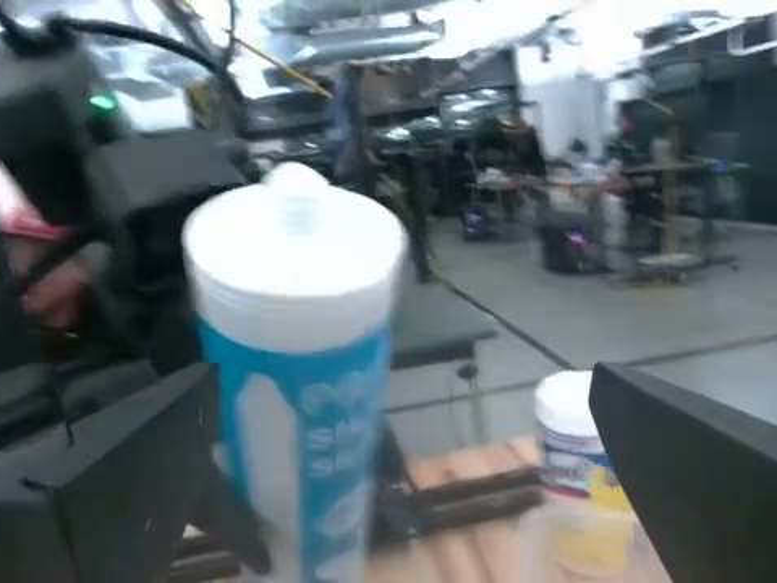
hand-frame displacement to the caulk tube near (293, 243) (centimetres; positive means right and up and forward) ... -2, 3, 1
